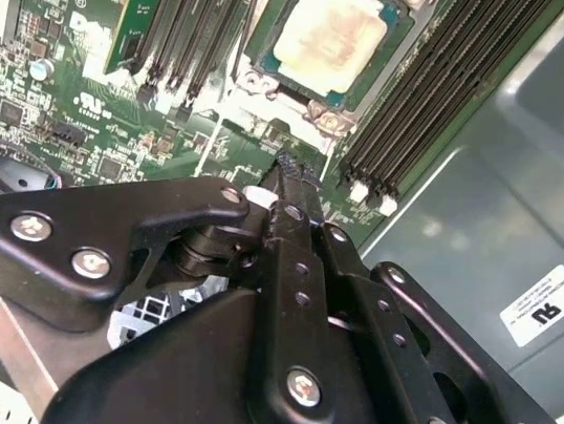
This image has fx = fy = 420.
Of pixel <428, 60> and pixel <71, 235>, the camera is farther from pixel <428, 60>.
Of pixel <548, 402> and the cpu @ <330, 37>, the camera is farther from the cpu @ <330, 37>.
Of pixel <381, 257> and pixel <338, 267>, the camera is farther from pixel <381, 257>.
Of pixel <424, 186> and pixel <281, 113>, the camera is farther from pixel <424, 186>.
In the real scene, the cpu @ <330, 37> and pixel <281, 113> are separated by forty-three millimetres, point to point.
